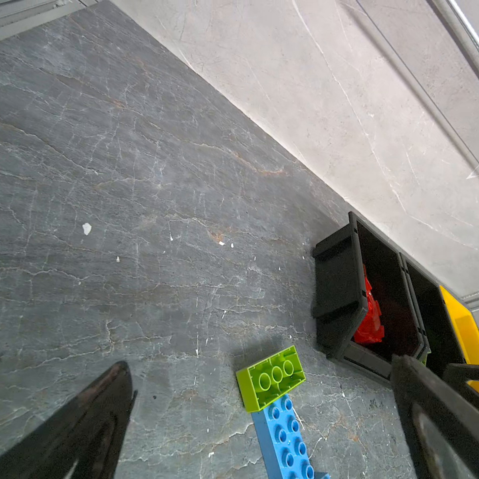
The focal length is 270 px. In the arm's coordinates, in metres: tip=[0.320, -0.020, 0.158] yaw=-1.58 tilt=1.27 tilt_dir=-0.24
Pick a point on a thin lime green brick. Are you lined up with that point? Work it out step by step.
Thin lime green brick: pixel (273, 376)
Where the gripper would land if lowered vertically: (133, 432)
Gap right in the image ≈ 0.109 m
Gap up in the image ≈ 0.045 m
Image right, in the arm's axes = (cos(yaw), sin(yaw)) = (cos(-1.58), sin(-1.58)) = (-0.009, -1.000)
Image up, in the arm's axes = (-sin(yaw), cos(yaw)) = (1.000, -0.009)
Move = gap right × image right + gap up × image up = 0.109 × (-0.009, -1.000) + 0.045 × (1.000, -0.009) = (0.044, -0.109) m
Goal = tip + move = (0.320, -0.020) + (0.044, -0.109) = (0.364, -0.129) m
Length of the move = √(0.044² + (-0.109)²) = 0.118 m
Lined up (within 0.02 m)? 0.118 ≥ 0.02, so no
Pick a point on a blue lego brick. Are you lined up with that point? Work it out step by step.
Blue lego brick: pixel (284, 448)
Where the gripper would land if lowered vertically: (133, 432)
Gap right in the image ≈ 0.117 m
Gap up in the image ≈ -0.005 m
Image right, in the arm's axes = (cos(yaw), sin(yaw)) = (cos(-1.58), sin(-1.58)) = (-0.009, -1.000)
Image up, in the arm's axes = (-sin(yaw), cos(yaw)) = (1.000, -0.009)
Move = gap right × image right + gap up × image up = 0.117 × (-0.009, -1.000) + (-0.005) × (1.000, -0.009) = (-0.006, -0.117) m
Goal = tip + move = (0.320, -0.020) + (-0.006, -0.117) = (0.314, -0.137) m
Length of the move = √((-0.006)² + (-0.117)²) = 0.117 m
Lined up (within 0.02 m)? 0.117 ≥ 0.02, so no
